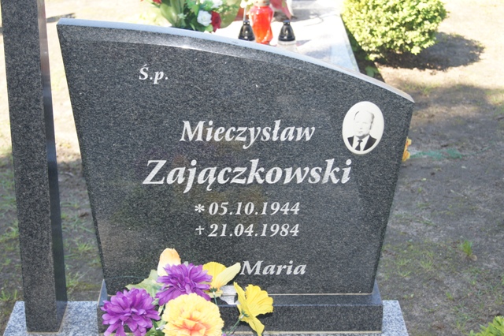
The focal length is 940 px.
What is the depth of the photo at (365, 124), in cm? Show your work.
Endpoints: (363, 101), (363, 154)
Actual size ≈ 11.7 cm
Apparent size = 154 - 101 = 53 px
Depth = focal length * actual size / apparent size = 940 * 11.7 / 53 = 207.5 cm
